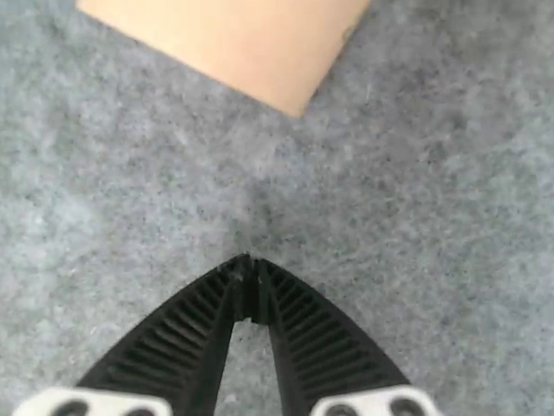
pixel column 137, row 124 distance from lens - 12.2 cm
depth to pixel column 532, row 362 - 12.5 cm
pixel column 137, row 124–pixel column 130, row 290 distance - 5.0 cm
